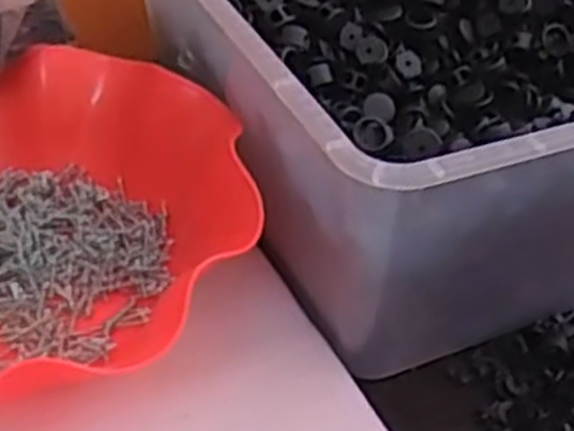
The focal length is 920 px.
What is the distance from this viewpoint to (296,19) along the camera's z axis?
0.47m

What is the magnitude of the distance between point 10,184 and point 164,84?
95mm

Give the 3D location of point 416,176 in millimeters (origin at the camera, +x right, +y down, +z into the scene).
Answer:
(45, -13, 321)

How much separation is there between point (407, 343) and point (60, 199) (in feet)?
0.64

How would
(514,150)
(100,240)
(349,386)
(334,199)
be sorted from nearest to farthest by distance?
(514,150) → (334,199) → (349,386) → (100,240)

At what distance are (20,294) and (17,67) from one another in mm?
127

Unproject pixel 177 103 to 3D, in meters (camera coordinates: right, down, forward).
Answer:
(-0.054, -0.055, 0.471)

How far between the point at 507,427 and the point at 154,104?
0.771 feet

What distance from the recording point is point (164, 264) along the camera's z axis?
444mm

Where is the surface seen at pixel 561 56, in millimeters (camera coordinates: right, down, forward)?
(140, -81, 473)

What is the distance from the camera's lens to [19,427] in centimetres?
38.3

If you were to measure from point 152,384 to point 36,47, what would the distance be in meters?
0.20

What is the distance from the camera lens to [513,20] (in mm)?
485

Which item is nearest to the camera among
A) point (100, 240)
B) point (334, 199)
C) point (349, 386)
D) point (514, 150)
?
point (514, 150)

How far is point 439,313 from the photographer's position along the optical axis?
1.341 ft

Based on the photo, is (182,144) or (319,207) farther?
(182,144)

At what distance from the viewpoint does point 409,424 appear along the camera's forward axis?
0.40 metres

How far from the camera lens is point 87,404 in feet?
1.30

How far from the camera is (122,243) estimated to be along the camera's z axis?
46.1 cm

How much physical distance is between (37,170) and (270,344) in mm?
164

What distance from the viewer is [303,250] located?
1.406ft

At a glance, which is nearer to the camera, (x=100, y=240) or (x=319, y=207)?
(x=319, y=207)
